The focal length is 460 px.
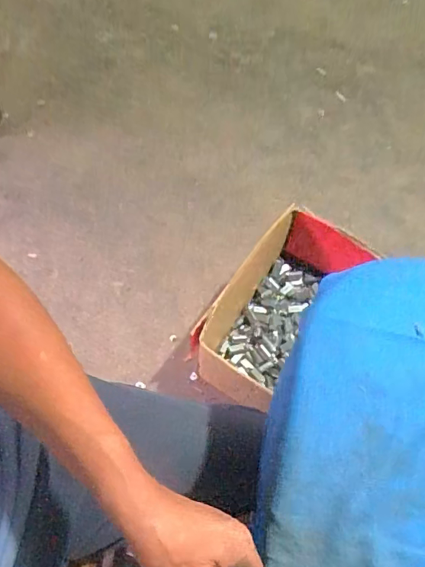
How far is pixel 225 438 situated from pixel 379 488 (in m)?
0.180

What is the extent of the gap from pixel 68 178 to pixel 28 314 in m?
1.068

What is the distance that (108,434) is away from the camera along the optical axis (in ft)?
0.975

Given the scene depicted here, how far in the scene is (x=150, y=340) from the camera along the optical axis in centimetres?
108.2

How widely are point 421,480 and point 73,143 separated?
1282 mm

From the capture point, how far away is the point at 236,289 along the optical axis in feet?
3.316

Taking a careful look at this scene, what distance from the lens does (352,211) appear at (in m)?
1.476

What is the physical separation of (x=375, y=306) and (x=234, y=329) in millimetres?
688

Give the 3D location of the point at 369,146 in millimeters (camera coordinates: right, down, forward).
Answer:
(438, -338, 1471)

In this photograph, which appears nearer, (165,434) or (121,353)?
(165,434)

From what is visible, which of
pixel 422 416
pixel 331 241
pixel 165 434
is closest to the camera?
pixel 422 416

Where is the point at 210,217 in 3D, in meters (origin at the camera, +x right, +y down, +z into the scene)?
(-0.007, -0.136, 1.286)

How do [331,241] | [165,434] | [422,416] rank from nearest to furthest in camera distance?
[422,416] < [165,434] < [331,241]

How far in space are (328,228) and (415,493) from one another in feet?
2.551

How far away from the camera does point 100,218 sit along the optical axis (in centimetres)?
127.2

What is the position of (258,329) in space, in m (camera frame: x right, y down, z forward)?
(0.105, 0.123, 1.064)

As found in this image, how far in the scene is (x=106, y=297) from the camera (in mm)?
1137

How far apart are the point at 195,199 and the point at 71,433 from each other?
1052 mm

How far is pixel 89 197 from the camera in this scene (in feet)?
4.324

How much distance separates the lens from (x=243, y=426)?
18.80 inches

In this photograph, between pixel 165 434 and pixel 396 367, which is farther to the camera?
pixel 165 434

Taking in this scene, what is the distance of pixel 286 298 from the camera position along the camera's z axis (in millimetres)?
1118
